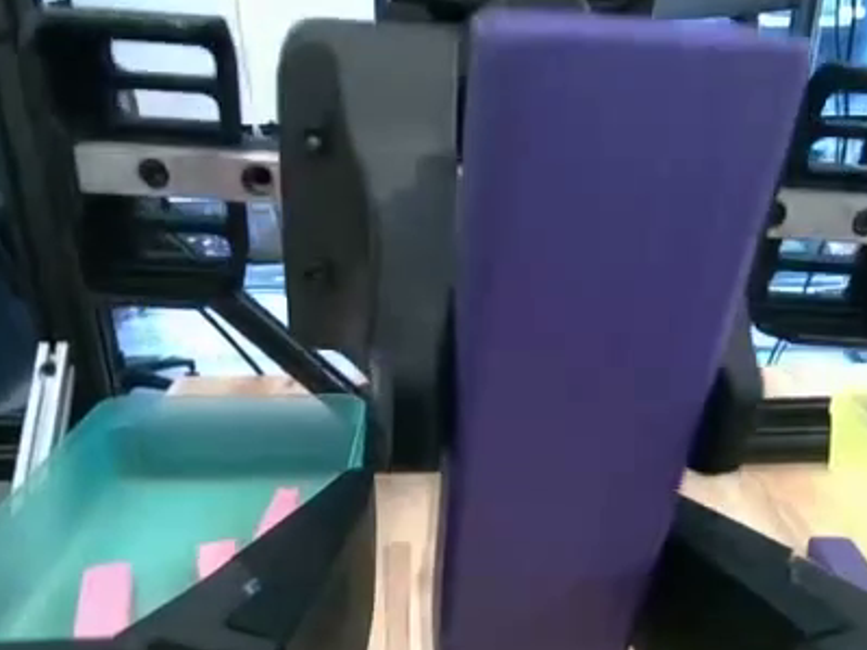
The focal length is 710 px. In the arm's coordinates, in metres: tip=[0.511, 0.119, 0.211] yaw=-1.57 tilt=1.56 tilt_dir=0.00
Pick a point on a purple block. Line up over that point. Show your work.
Purple block: pixel (631, 114)
Where the gripper would land: below the image
Offset right in the image ≈ 0.005 m
Offset up in the image ≈ -0.034 m (measured parallel to the ground, though from here the point appears above the landing spot)
Image right, in the arm's axes = (cos(yaw), sin(yaw)) = (cos(-1.57), sin(-1.57)) = (0.001, -1.000)
Image up, in the arm's axes = (-sin(yaw), cos(yaw)) = (1.000, 0.001)
Move = offset right × image right + offset up × image up = 0.005 × (0.001, -1.000) + (-0.034) × (1.000, 0.001) = (-0.034, -0.005) m
Target = tip + move = (0.511, 0.119) + (-0.034, -0.005) = (0.477, 0.114) m
Length of the move = √((-0.034)² + (-0.005)²) = 0.034 m
Already lined up (within 0.02 m)? 0.034 ≥ 0.02, so no
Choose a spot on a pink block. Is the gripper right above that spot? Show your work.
Pink block: pixel (109, 590)
Where the gripper would land: below the image
Offset right in the image ≈ -0.193 m
Offset up in the image ≈ 0.218 m
Image right, in the arm's axes = (cos(yaw), sin(yaw)) = (cos(-1.57), sin(-1.57)) = (0.001, -1.000)
Image up, in the arm's axes = (-sin(yaw), cos(yaw)) = (1.000, 0.001)
Move = offset right × image right + offset up × image up = -0.193 × (0.001, -1.000) + 0.218 × (1.000, 0.001) = (0.218, 0.193) m
Target = tip + move = (0.511, 0.119) + (0.218, 0.193) = (0.729, 0.312) m
Length of the move = √(0.218² + 0.193²) = 0.291 m
Lined up (within 0.02 m)? 0.291 ≥ 0.02, so no
